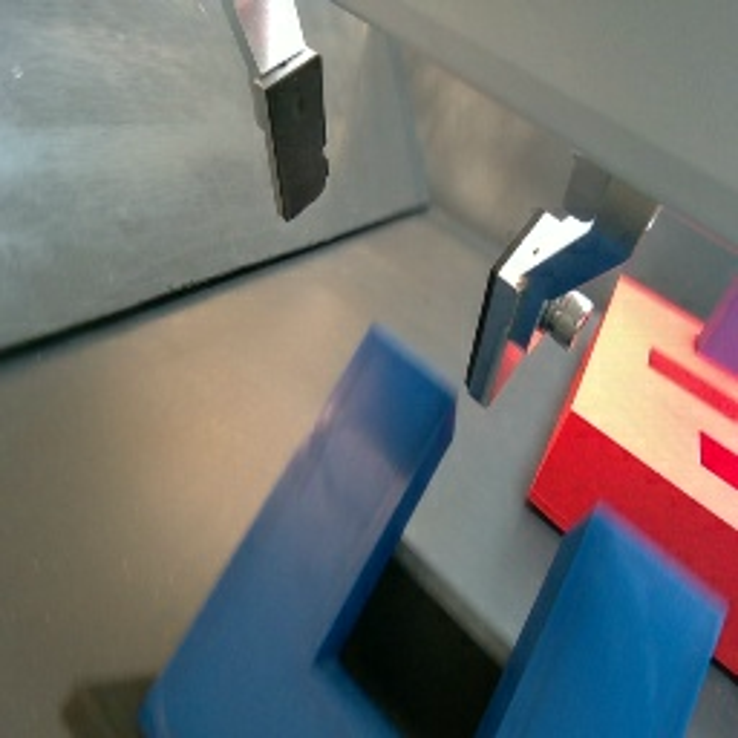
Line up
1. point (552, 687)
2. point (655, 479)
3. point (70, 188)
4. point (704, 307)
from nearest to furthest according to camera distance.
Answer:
point (552, 687)
point (655, 479)
point (70, 188)
point (704, 307)

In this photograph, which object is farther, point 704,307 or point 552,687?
point 704,307

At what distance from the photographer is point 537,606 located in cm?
12.0

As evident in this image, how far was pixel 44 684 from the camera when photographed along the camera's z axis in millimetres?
136

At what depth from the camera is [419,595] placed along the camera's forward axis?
0.452ft

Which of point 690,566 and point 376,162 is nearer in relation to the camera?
point 690,566

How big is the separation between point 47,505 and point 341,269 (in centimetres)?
24.9

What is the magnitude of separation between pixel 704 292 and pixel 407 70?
0.368 metres

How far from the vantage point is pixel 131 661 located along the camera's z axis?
14.6cm

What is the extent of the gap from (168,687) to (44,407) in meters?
0.137

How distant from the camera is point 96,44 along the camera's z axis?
264mm

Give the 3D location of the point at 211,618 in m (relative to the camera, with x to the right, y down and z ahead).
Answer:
(-0.038, 0.048, 0.115)

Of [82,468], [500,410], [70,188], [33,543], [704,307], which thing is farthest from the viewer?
[704,307]

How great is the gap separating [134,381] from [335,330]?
13.2 centimetres

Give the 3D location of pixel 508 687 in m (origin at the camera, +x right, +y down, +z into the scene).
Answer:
(0.036, 0.058, 0.108)

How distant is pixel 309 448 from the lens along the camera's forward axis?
0.405 feet

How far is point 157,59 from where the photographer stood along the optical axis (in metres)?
0.294

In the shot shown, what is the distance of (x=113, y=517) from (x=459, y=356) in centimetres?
24.1

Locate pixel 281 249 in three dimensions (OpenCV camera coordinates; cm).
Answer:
(-6.2, -6.9, 34.7)

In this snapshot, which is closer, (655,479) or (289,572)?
(289,572)

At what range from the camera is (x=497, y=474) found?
0.262 m

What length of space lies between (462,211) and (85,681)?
1.619ft

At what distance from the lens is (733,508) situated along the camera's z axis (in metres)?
0.205
